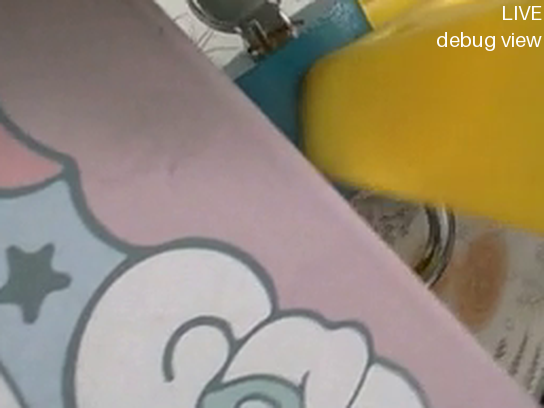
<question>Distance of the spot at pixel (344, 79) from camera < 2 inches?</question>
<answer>No.</answer>
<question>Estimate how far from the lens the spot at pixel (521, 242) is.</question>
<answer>13.1 inches.</answer>
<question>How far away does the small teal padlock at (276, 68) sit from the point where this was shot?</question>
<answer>4.3 inches.</answer>
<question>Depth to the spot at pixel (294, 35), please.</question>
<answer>4.4 inches.</answer>
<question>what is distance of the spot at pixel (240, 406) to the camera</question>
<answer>3.1 inches.</answer>
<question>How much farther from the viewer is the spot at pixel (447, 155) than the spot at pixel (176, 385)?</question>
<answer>1.3 inches.</answer>
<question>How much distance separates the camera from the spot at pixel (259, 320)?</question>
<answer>3.1 inches.</answer>
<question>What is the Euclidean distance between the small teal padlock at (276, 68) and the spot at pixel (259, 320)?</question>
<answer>1.7 inches.</answer>
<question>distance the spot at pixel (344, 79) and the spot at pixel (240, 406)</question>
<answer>1.8 inches.</answer>
